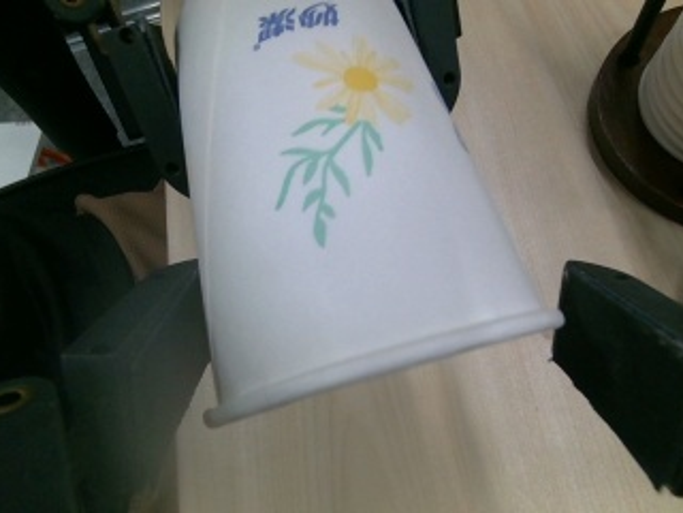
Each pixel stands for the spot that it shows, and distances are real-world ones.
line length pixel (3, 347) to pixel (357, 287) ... 10.2 inches
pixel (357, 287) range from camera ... 2.4 inches
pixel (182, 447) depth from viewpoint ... 7.0 inches
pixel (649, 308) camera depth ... 2.9 inches
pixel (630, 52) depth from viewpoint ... 7.5 inches
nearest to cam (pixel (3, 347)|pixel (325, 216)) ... pixel (325, 216)
